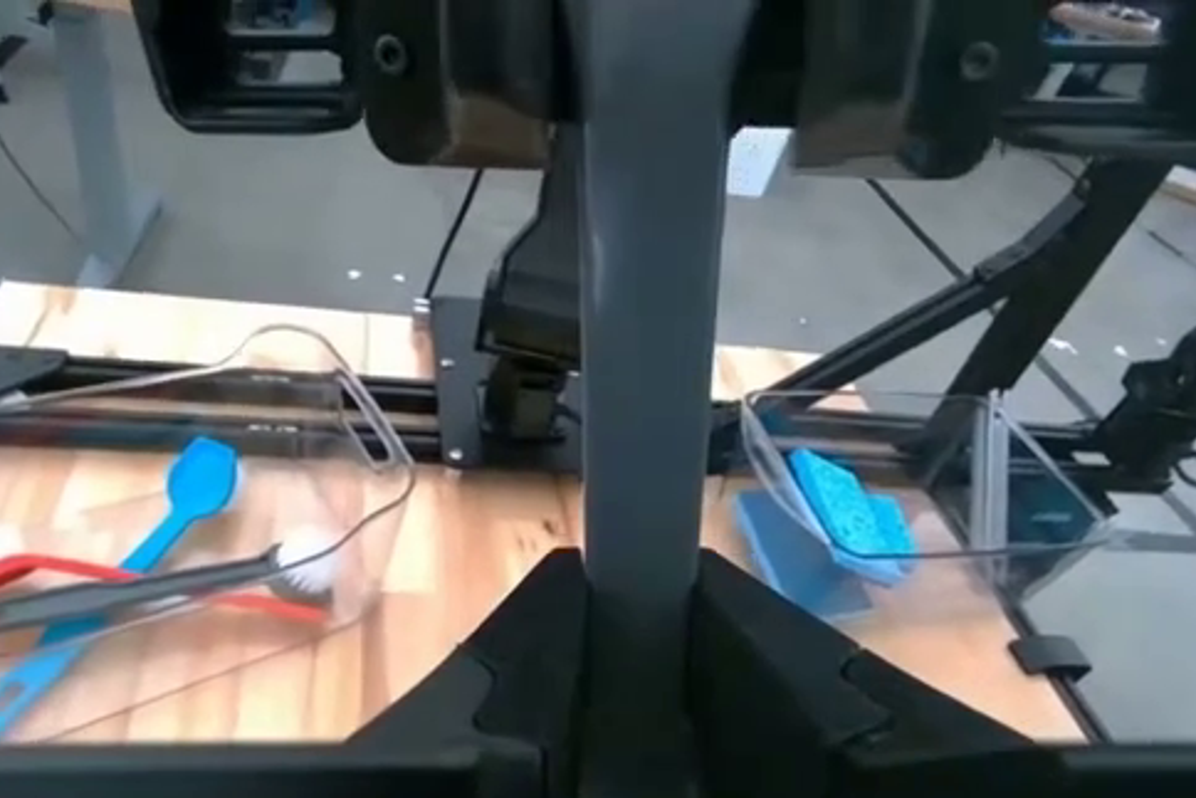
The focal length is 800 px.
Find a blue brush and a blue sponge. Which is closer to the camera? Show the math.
Blue brush: at (203, 473), depth ≈ 48.7 cm
Blue sponge: at (863, 520), depth ≈ 59.1 cm
Compare the depths: 48.7 < 59.1
Closer to the camera: blue brush
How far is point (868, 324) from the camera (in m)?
2.758
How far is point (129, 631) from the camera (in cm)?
43.7
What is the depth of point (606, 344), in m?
0.083
